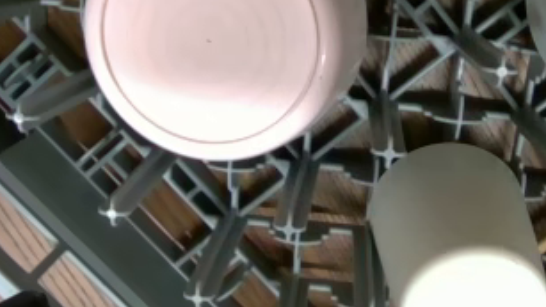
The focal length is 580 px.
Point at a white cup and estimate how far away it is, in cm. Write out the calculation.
Location: (457, 245)
Edges: (388, 279), (535, 236)
Size in pixels = √((535 - 388)² + (279 - 236)²) = 153 px
Actual size ≈ 6.0 cm
Depth = focal length · actual size / size in pixels = 580 · 6.0 / 153 = 22.7 cm
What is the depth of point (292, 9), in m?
0.205
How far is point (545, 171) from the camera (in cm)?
30.9
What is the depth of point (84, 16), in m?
0.213
